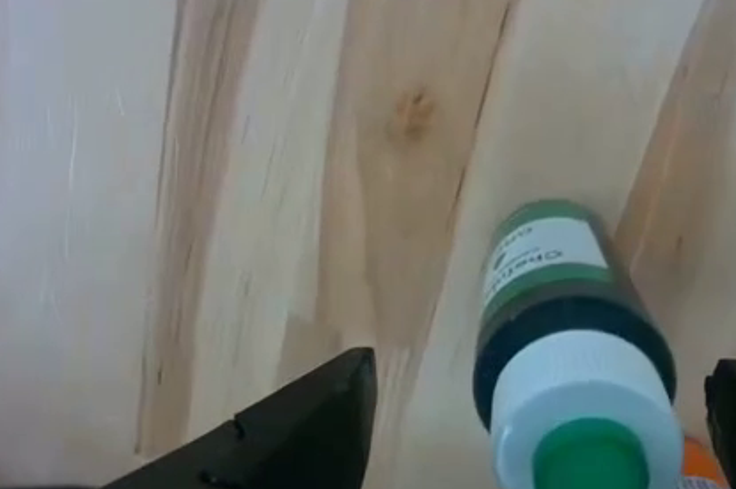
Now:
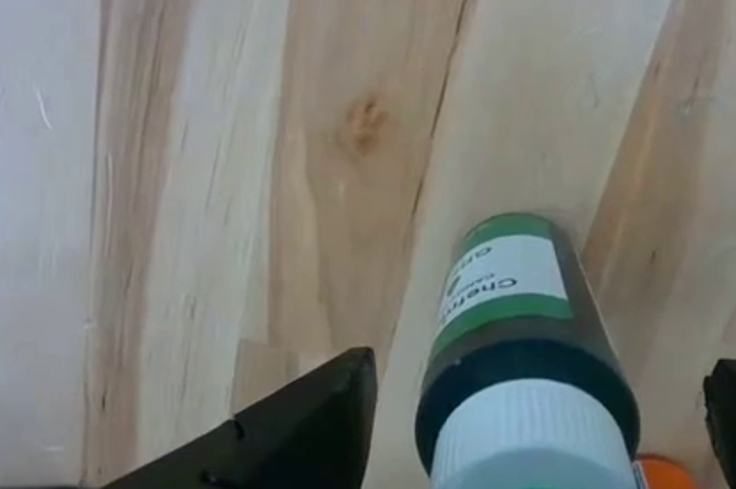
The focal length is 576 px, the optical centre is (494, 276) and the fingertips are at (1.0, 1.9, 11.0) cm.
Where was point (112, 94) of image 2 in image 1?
[182, 85]
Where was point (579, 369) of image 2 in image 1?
[621, 322]
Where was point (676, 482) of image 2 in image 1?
[699, 459]
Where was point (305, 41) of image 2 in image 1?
[361, 37]
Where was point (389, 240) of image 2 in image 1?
[433, 222]
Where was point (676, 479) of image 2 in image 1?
[699, 456]
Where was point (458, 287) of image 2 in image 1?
[505, 261]
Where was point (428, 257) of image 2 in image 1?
[468, 241]
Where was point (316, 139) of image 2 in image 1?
[368, 128]
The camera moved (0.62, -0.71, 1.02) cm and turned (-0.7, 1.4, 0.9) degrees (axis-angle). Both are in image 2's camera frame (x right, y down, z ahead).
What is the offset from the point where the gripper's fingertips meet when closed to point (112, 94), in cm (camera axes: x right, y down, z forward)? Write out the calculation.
Match in image 1: (182, 85)
Lens distortion: small
Corrected for the turn = (182, 85) rotated by (0.7, -1.4, -0.9) degrees = (159, 80)
Parallax in x = 159 − 112 = 47 px
Pixels from centre = 159 − 494 = -335 px
Depth = (focal length × move right − pixels from centre × move ahead) ÷ parallax = (576 × 0.62 − (-335) × 1.02) ÷ 47 = (357.12 − (-341.7)) ÷ 47 = 698.82 ÷ 47 = 14.9 cm
Right of the camera = (x − centre x) × depth ÷ focal length = (112 − 494) × 14.9 ÷ 576 = -9.9 cm
Down from the camera = (y − centre y) × depth ÷ focal length = (94 − 276) × 14.9 ÷ 576 = -4.7 cm
Offset = (right, down, depth) − fingertips = (-9.9, -4.7, 14.9) − (1.0, 1.9, 11.0) = (-10.9, -6.6, 3.9) cm
Between the fingers? no
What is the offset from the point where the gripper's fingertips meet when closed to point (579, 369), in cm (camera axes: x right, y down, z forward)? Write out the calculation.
Match in image 1: (621, 322)
Lens distortion: small
Corrected for the turn = (621, 322) rotated by (0.7, -1.4, -0.9) degrees = (607, 313)
Parallax in y = 313 − 369 = -56 px
Pixels from centre = 313 − 276 = 37 px
Depth = (focal length × move down − pixels from centre × move ahead) ÷ parallax = (576 × (-0.71) − 37 × 1.02) ÷ (-56) = (-408.96 − 37.74) ÷ (-56) = -446.7 ÷ (-56) = 8.0 cm
Right of the camera = (x − centre x) × depth ÷ focal length = (579 − 494) × 8.0 ÷ 576 = 1.2 cm
Down from the camera = (y − centre y) × depth ÷ focal length = (369 − 276) × 8.0 ÷ 576 = 1.3 cm
Offset = (right, down, depth) − fingertips = (1.2, 1.3, 8.0) − (1.0, 1.9, 11.0) = (0.2, -0.6, -3.0) cm
Between the fingers? maybe
